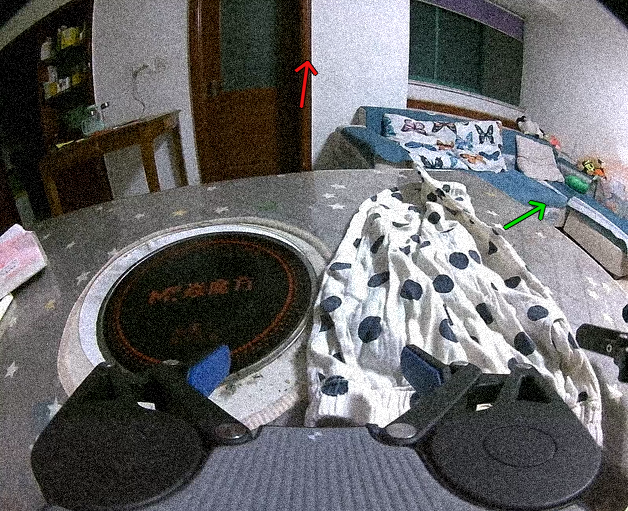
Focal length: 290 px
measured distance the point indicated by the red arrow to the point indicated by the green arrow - 205 cm
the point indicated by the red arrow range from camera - 167 cm
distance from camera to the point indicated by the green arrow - 168 cm
